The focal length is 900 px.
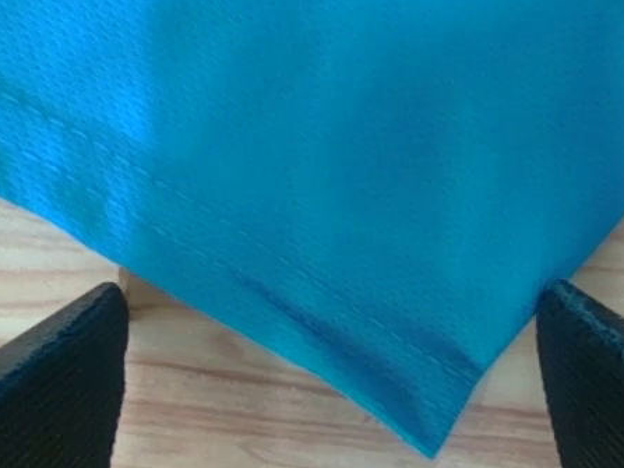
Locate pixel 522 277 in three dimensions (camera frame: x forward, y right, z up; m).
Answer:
(0.146, 0.035, -0.007)

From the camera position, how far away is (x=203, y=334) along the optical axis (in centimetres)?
15.6

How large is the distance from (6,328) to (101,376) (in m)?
0.03

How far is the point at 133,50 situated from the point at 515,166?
6.1 cm

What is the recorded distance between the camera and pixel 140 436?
0.540 feet

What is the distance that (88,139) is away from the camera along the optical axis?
0.447 feet

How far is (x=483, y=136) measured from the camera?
5.40 inches

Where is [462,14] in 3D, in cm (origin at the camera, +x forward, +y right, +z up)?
(13.1, 2.2, 3.2)

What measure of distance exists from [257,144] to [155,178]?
1.6cm

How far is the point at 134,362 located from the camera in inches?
6.25

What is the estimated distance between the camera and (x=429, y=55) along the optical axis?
133 millimetres

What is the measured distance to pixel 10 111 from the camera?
0.438 feet

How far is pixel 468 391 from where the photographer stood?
153mm

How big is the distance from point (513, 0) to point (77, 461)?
9.0cm

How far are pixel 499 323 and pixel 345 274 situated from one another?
0.03 m

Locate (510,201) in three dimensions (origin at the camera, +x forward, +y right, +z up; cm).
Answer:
(14.1, 3.1, 0.5)

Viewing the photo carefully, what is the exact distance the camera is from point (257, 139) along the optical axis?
0.455 ft
